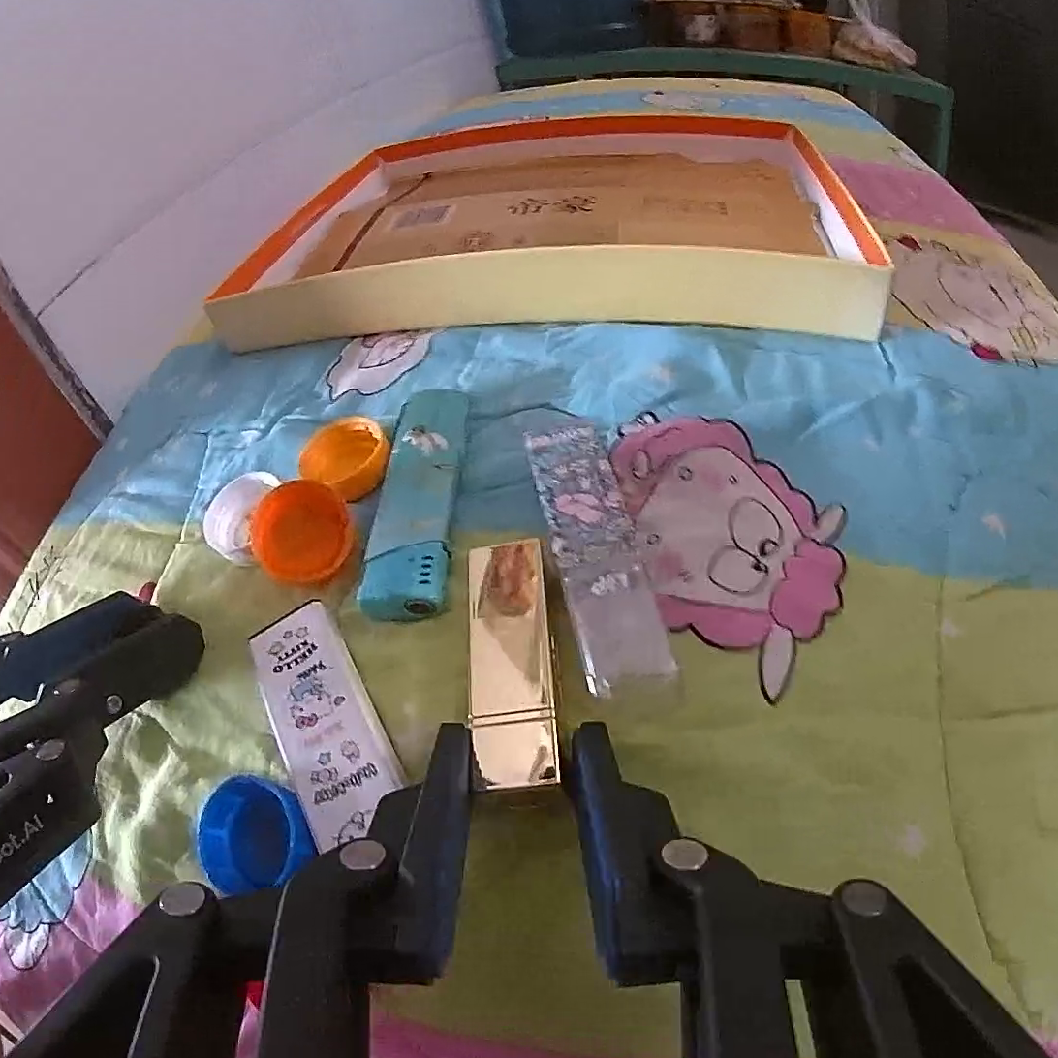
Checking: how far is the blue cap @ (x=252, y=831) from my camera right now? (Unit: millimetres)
The camera is 127 millimetres from the blue cap @ (x=252, y=831).
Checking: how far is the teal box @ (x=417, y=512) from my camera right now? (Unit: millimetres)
The camera is 164 millimetres from the teal box @ (x=417, y=512).
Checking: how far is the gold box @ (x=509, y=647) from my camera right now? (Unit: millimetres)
The camera is 130 millimetres from the gold box @ (x=509, y=647).
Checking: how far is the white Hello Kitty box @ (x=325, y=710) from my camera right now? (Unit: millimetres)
The camera is 135 millimetres from the white Hello Kitty box @ (x=325, y=710).
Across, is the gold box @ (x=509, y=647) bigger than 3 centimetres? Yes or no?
no
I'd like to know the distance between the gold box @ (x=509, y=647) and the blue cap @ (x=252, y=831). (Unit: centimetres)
roughly 8.0 centimetres
